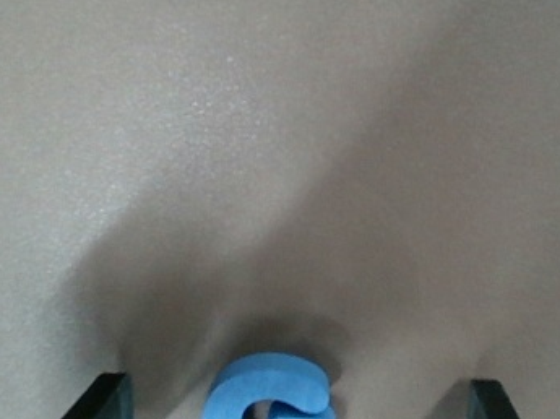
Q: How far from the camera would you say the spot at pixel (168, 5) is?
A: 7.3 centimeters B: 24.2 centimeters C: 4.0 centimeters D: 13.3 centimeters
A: D
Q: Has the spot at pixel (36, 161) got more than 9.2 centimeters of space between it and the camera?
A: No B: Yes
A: B
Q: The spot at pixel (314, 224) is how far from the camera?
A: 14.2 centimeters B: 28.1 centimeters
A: A
